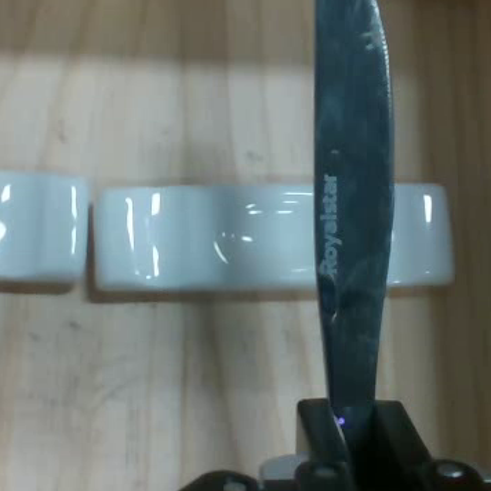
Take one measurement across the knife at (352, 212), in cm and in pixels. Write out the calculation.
Actual span ≈ 1.6 cm
Edges: (315, 212), (392, 212)
Span in pixels = 392 − 315 = 77 px
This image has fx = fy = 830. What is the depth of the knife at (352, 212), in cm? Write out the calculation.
Depth = focal length × actual span ÷ span in pixels = 830 × 1.6 ÷ 77 = 17.2 cm
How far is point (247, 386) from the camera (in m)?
0.26
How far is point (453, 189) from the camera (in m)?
0.28
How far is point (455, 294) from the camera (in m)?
0.28
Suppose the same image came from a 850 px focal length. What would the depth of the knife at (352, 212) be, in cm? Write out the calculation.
Depth = focal length × actual span ÷ span in pixels = 850 × 1.6 ÷ 77 = 17.7 cm
